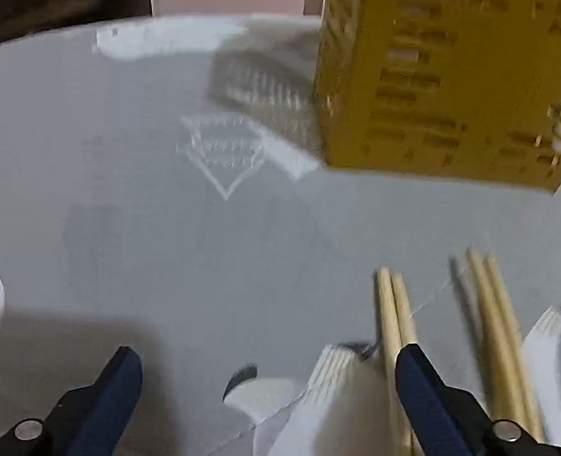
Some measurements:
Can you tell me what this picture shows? A grey tabletop with printed white designs holds a yellow slotted container and some thin pale sticks, with dark gripper tips at the bottom edge.
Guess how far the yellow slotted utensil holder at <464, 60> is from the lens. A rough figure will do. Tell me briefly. Somewhere near 147 millimetres.
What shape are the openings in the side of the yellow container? They are narrow, elongated horizontal slots.
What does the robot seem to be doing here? It seems to be reaching for the thin pale sticks, perhaps to pick them up.
